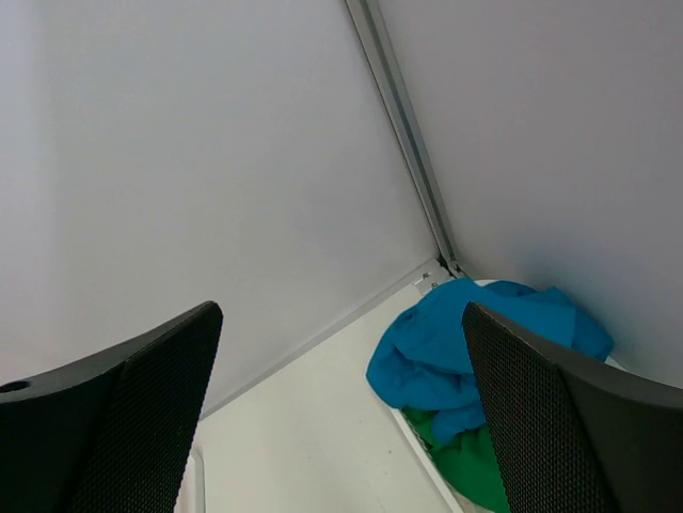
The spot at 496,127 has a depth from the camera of 0.418 m.
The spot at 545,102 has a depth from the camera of 0.336 m.
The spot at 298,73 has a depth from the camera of 0.496 m.
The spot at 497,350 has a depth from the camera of 0.117 m.
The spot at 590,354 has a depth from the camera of 0.425 m.
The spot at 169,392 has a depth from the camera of 0.108 m.
